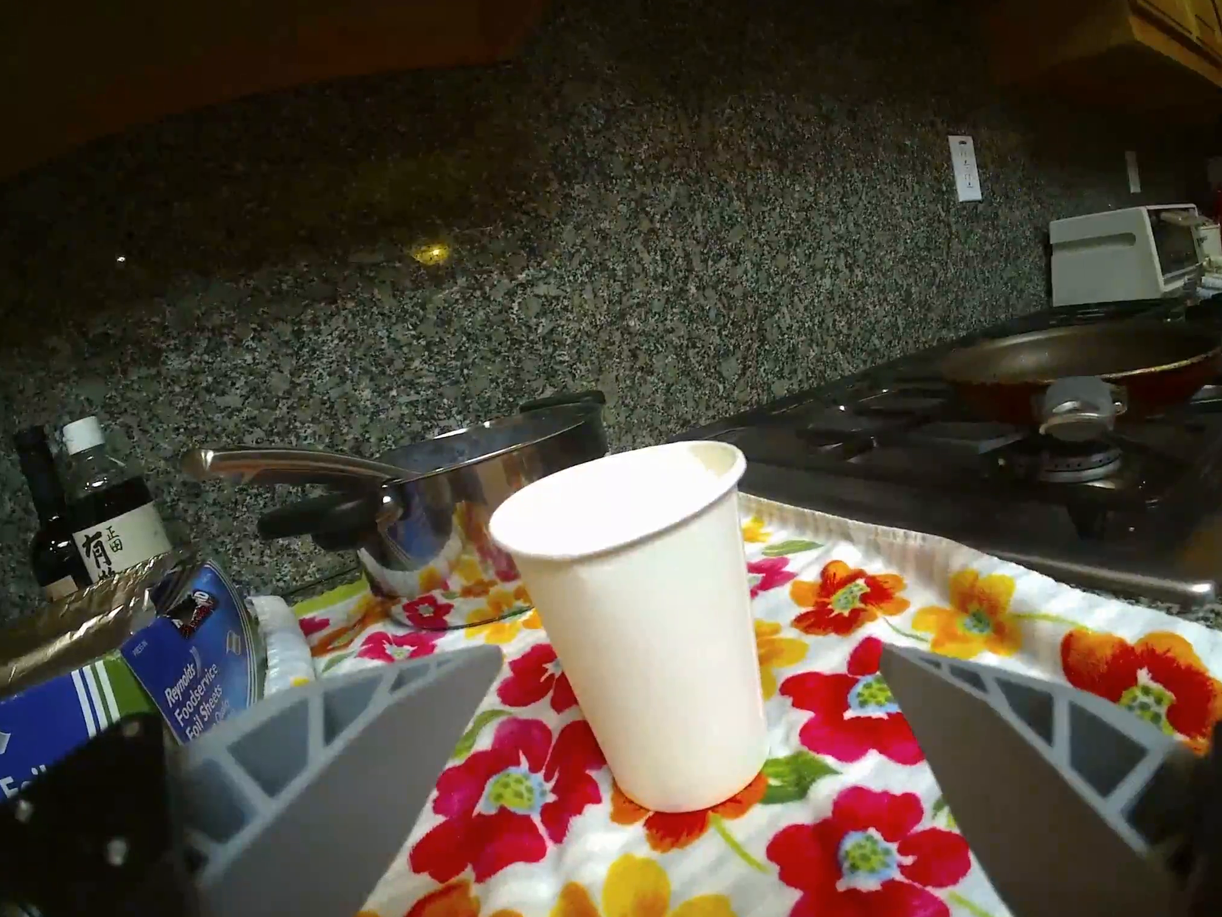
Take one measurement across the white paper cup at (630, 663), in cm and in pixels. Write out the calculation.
Actual size ≈ 12.2 cm
Edge pixels: (614, 455), (641, 804)
Apparent size = √((641 - 614)² + (804 - 455)²) = 350 px
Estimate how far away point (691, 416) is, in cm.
73.2
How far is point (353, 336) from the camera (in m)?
0.528
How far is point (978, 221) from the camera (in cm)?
98.3
